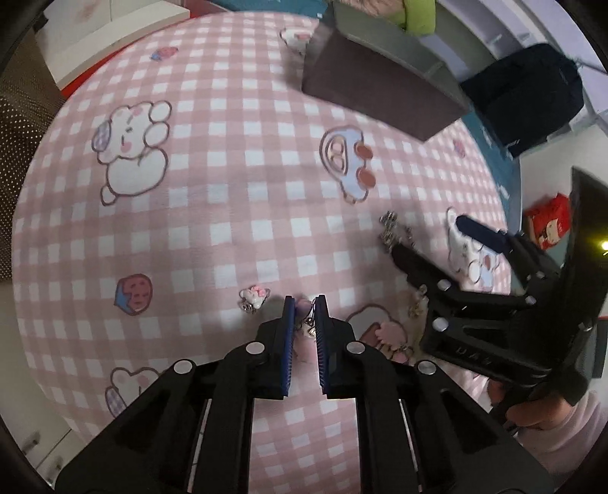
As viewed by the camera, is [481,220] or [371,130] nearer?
[371,130]

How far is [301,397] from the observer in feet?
0.401

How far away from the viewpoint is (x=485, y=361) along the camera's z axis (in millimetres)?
73

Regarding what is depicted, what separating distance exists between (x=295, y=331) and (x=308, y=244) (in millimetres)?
53

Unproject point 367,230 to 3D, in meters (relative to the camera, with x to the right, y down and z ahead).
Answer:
(0.044, -0.010, 0.159)

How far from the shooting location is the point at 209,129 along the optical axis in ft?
0.431

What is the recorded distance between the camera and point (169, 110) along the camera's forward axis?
12.3 cm

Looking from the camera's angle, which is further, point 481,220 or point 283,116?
point 481,220

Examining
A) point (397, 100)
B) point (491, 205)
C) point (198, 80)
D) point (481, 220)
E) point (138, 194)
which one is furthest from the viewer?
point (491, 205)

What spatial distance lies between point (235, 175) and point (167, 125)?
0.064m

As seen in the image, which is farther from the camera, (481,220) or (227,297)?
(481,220)

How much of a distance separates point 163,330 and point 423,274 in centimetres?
14.9

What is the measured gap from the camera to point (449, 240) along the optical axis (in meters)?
0.193

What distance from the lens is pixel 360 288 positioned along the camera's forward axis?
149mm

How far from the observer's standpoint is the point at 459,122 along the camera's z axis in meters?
0.261

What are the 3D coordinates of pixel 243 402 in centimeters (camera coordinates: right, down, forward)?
(-1.7, 4.3, 5.2)

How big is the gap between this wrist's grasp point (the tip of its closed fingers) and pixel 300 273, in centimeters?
1.9

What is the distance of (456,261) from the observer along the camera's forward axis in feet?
0.634

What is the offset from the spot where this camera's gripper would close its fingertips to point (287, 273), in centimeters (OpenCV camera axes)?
(-1.0, -1.8, 0.3)

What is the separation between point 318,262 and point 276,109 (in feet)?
0.378

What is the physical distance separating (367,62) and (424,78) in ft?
0.154

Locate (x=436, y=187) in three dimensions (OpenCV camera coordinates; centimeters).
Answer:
(13.0, -5.6, 20.0)

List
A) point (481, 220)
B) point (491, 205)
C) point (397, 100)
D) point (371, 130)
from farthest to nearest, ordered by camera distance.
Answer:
point (491, 205), point (481, 220), point (371, 130), point (397, 100)

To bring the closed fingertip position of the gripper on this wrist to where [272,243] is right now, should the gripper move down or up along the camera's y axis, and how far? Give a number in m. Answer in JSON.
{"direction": "up", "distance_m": 0.036}

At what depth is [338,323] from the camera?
94mm

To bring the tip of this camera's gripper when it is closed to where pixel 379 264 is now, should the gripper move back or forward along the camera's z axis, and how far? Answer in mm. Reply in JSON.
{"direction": "forward", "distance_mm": 27}

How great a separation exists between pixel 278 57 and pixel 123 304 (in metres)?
0.229
